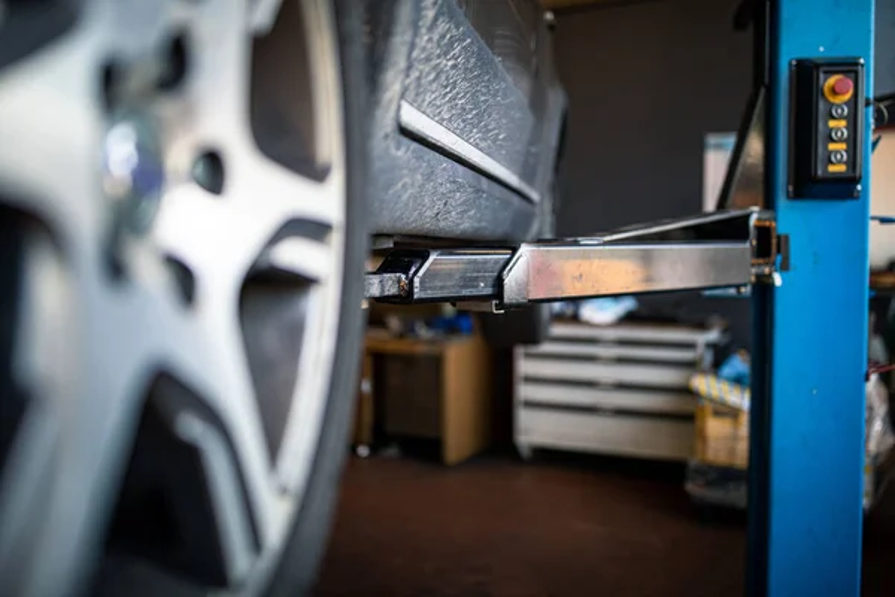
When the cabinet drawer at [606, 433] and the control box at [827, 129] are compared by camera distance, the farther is the cabinet drawer.
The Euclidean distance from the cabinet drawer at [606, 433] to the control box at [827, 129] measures 2.6 meters.
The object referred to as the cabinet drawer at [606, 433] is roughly 0.7 meters long.
